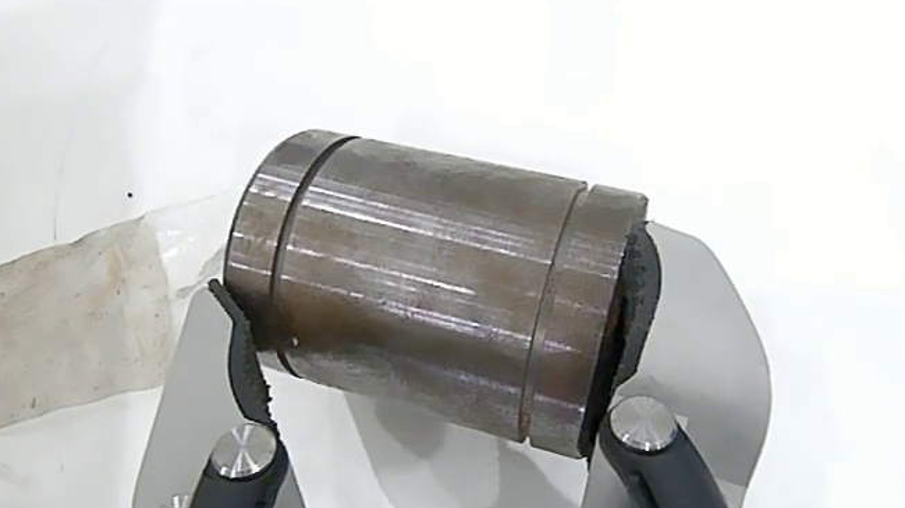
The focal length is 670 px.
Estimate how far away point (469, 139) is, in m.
0.173
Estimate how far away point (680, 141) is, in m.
0.162
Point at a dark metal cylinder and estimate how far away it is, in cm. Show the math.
Position in the image: (454, 287)
Edges: (228, 243), (616, 327)
Span in pixels = √((616 − 228)² + (327 − 243)²) = 397 px
Physical span ≈ 6.2 cm
Depth = focal length × physical span / span in pixels = 670 × 6.2 / 397 = 10.5 cm
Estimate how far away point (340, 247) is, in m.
0.104
